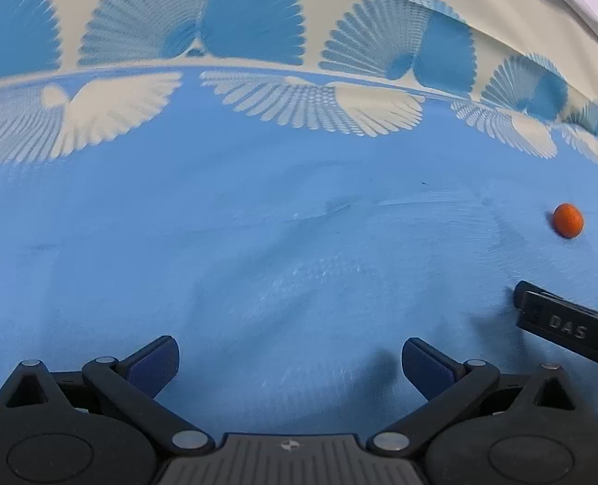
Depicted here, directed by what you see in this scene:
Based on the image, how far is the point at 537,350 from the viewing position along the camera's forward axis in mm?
169

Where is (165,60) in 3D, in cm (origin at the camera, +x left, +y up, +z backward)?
(15.8, 22.0, -34.6)

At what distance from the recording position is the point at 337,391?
0.145m

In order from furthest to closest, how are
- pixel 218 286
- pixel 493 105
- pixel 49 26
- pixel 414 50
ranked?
pixel 493 105 > pixel 414 50 > pixel 49 26 > pixel 218 286

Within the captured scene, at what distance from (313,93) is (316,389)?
0.329 meters

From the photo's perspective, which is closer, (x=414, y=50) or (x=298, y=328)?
(x=298, y=328)

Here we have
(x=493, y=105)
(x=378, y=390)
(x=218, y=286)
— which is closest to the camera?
(x=378, y=390)

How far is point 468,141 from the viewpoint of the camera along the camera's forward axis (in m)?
0.363

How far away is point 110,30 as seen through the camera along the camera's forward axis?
0.985ft

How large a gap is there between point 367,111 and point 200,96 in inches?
7.17

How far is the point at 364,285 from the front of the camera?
7.55 inches

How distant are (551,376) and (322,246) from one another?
0.151 m

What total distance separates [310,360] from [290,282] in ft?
0.153

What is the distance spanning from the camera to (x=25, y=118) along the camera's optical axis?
274mm

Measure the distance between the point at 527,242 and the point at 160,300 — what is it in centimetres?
28.1

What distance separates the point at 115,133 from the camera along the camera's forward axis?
0.272 m

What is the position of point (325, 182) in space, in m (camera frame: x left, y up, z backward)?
(-0.020, 0.045, -0.255)

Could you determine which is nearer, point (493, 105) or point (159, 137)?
point (159, 137)

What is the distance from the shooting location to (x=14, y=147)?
0.808 ft

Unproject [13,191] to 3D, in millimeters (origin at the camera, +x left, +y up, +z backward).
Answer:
(236, 46, -209)

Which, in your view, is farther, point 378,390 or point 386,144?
point 386,144

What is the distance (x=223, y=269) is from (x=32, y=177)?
0.200 meters

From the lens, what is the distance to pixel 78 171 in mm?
232
